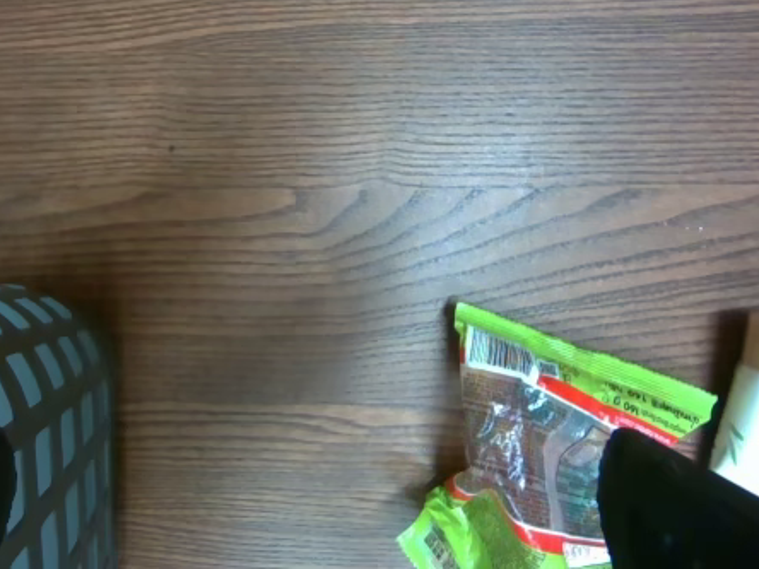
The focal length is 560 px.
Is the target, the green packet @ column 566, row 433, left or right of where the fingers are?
Confirmed: right.

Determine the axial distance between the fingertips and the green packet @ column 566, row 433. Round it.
About 14 cm along the axis.

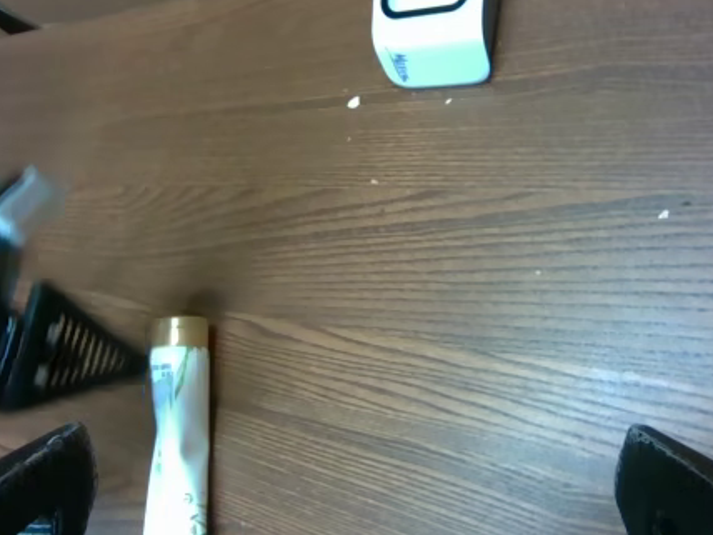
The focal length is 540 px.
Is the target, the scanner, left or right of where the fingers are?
Confirmed: right.

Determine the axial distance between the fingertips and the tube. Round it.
About 25 cm along the axis.

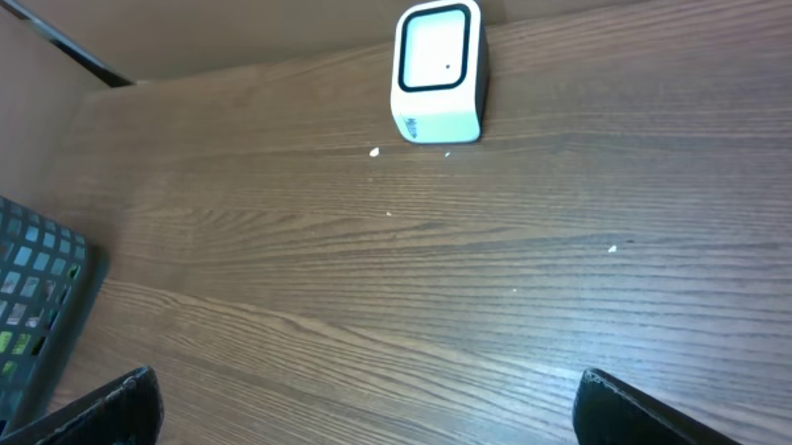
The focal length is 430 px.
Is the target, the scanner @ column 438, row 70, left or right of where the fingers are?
Confirmed: right.

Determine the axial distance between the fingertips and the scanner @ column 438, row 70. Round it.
About 38 cm along the axis.

